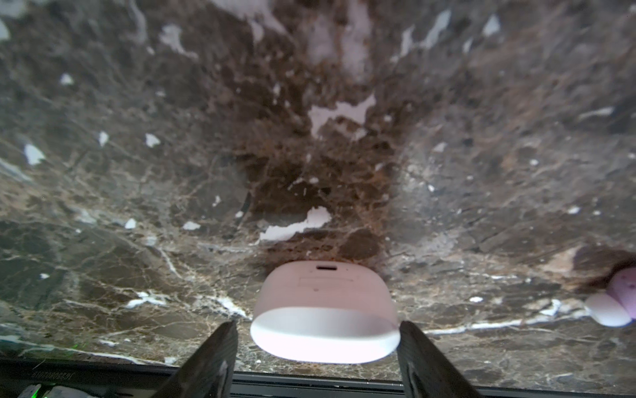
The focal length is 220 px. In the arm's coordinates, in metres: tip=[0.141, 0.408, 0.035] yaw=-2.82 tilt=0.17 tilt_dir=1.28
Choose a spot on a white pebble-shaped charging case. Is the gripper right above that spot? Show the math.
White pebble-shaped charging case: pixel (323, 310)
Where the gripper would land: (312, 333)
Gap right in the picture ≈ 0.004 m
Gap up in the picture ≈ 0.023 m
Picture right, in the arm's axes = (cos(yaw), sin(yaw)) = (cos(-2.82), sin(-2.82)) = (-0.949, -0.316)
Picture up, in the arm's axes = (-sin(yaw), cos(yaw)) = (0.316, -0.949)
Move = gap right · picture right + gap up · picture up = 0.004 · (-0.949, -0.316) + 0.023 · (0.316, -0.949) = (0.003, -0.023) m
Goal = tip + move = (0.141, 0.408) + (0.003, -0.023) = (0.144, 0.385) m
Length of the move = √(0.003² + (-0.023)²) = 0.023 m
Lined up (within 0.02 m)? 0.023 ≥ 0.02, so no
